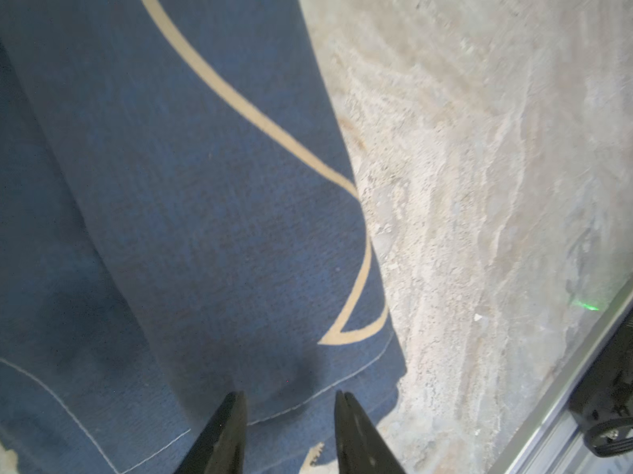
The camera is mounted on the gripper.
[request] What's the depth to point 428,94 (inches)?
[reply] 6.4 in.
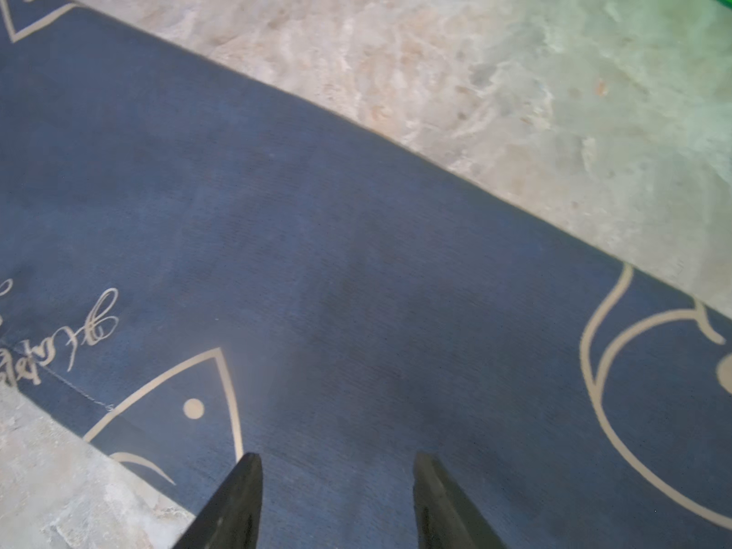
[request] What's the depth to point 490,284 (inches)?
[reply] 7.7 in.
